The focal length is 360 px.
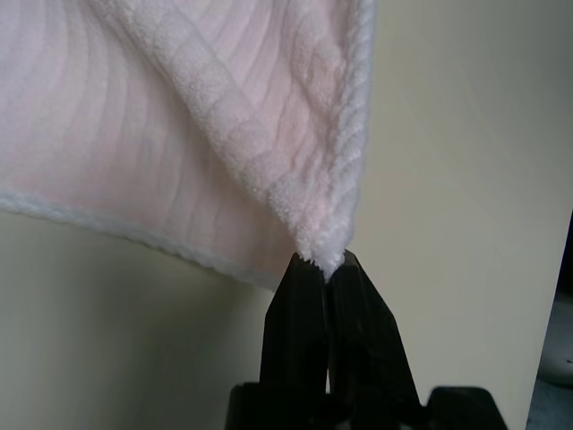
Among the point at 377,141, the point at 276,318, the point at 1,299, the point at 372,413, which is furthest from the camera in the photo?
the point at 377,141

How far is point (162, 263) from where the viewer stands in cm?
17.9

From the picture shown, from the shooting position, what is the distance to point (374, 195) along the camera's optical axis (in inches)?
8.27

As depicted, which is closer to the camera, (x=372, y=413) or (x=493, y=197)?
(x=372, y=413)

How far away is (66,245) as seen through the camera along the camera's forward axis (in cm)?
17.0

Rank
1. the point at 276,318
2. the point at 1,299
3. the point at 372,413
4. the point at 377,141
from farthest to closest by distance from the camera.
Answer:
the point at 377,141 > the point at 1,299 > the point at 276,318 > the point at 372,413

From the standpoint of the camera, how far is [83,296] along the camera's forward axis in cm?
16.9

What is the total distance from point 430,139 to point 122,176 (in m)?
0.182

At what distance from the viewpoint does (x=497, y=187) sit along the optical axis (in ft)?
0.753

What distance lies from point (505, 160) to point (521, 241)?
0.054 meters

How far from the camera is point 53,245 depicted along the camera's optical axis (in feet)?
0.555

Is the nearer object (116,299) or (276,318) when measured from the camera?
(276,318)

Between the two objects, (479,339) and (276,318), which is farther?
(479,339)

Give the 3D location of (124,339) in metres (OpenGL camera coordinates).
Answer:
(-0.079, -0.058, -0.170)

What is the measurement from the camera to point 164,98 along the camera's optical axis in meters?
0.180

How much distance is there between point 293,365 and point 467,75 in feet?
0.787

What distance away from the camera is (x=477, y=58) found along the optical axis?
0.245 meters

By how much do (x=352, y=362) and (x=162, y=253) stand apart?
0.123 m

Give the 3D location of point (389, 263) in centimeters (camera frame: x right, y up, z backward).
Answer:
(5.9, -2.5, -20.5)

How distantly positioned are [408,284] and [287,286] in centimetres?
12.1

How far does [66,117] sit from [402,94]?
192 millimetres

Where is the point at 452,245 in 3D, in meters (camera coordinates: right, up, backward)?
(0.101, -0.015, -0.215)

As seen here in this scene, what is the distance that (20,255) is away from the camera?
0.165 metres
